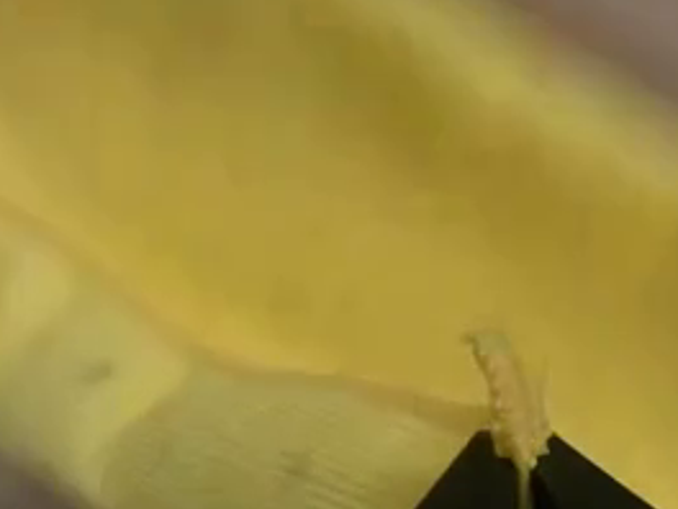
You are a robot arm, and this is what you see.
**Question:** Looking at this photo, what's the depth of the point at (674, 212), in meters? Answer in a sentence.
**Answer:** Along the camera's viewing axis, the point at (674, 212) is 0.241 meters out.

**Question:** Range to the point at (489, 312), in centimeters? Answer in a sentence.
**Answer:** The distance from the camera to the point at (489, 312) is 25.9 centimeters.

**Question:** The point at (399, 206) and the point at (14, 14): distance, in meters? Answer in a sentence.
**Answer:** Measured in 3D, the distance from the point at (399, 206) to the point at (14, 14) is 0.174 meters.

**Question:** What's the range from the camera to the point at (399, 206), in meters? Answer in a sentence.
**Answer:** The point at (399, 206) appears at a camera distance of 0.276 meters.

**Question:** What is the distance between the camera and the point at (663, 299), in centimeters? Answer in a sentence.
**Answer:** The distance between the lens and the point at (663, 299) is 23.9 centimeters.

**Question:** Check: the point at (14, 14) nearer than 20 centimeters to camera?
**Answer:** No.

